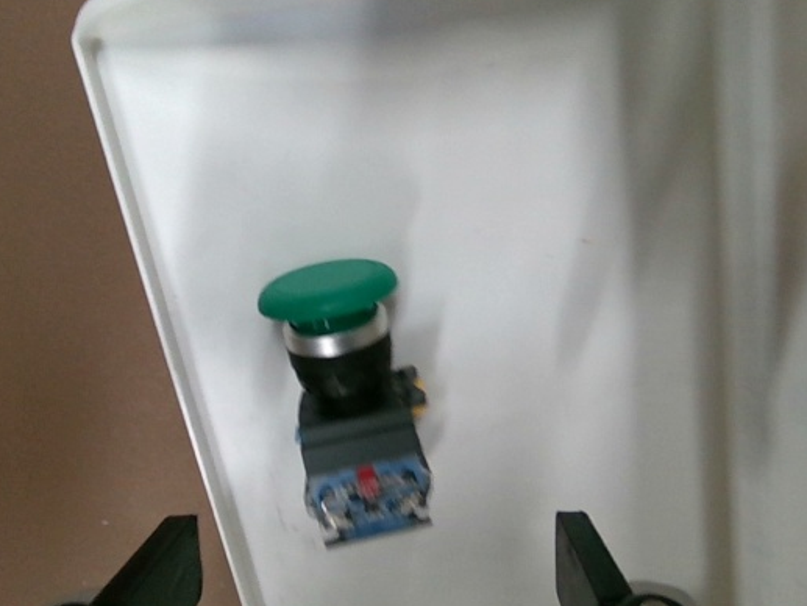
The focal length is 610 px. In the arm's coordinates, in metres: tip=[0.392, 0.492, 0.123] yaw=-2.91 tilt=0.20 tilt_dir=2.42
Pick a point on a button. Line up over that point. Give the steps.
Button: at (344, 380)
Where the gripper would land: (373, 480)
Error right in the image ≈ -0.007 m
Error up in the image ≈ 0.027 m
Image right, in the arm's axes = (cos(yaw), sin(yaw)) = (cos(-2.91), sin(-2.91)) = (-0.973, -0.230)
Image up, in the arm's axes = (-sin(yaw), cos(yaw)) = (0.230, -0.973)
Move = error right × image right + error up × image up = -0.007 × (-0.973, -0.230) + 0.027 × (0.230, -0.973) = (0.013, -0.025) m
New position = tip + move = (0.392, 0.492) + (0.013, -0.025) = (0.405, 0.467) m
Distance to move = √(0.013² + (-0.025)²) = 0.028 m
Lined up before the move (within 0.02 m)? 0.028 ≥ 0.02, so no
